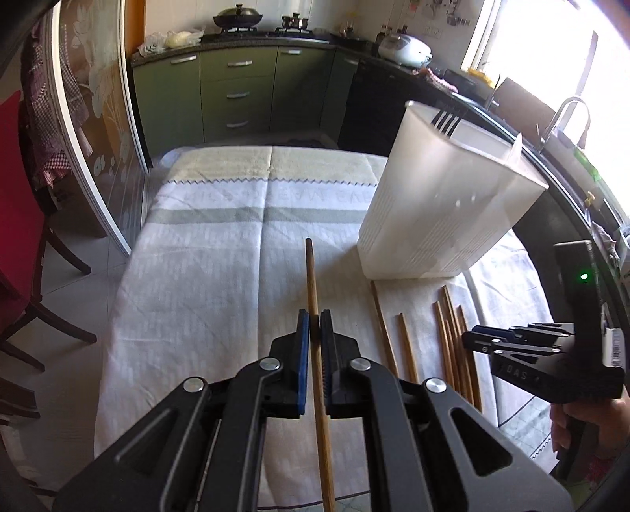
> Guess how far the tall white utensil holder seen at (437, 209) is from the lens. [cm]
15.1 cm
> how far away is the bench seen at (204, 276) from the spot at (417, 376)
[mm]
217 mm
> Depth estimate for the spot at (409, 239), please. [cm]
18.1 cm
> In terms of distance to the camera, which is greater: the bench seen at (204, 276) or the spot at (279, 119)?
the spot at (279, 119)
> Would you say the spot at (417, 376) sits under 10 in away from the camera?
yes
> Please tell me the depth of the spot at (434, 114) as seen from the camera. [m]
0.144 m
